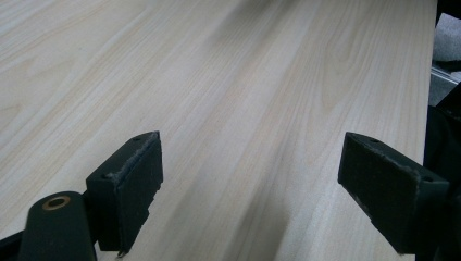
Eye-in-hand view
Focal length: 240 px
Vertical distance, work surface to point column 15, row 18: 0.0 cm
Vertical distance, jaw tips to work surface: 2.7 cm
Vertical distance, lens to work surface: 13.0 cm
